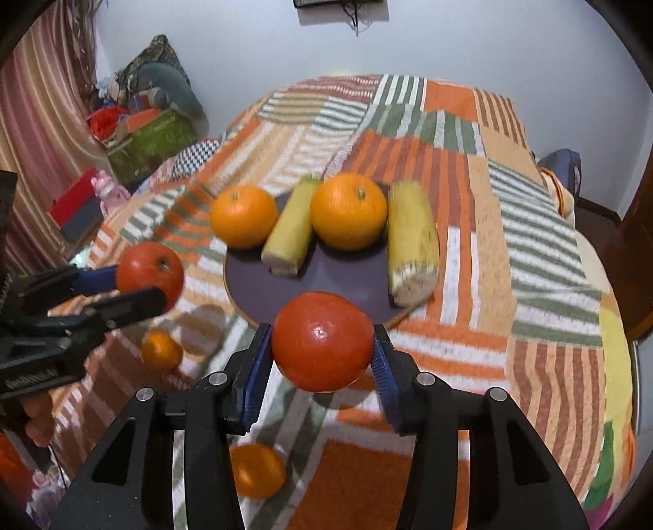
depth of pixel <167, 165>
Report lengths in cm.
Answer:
It's 82.1 cm away.
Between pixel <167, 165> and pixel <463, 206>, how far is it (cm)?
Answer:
Around 103.3 cm.
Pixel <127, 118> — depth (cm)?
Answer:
Roughly 84.7 cm.
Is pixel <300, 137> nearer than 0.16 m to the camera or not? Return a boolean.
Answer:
False
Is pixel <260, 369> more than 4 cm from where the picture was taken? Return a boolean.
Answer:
True
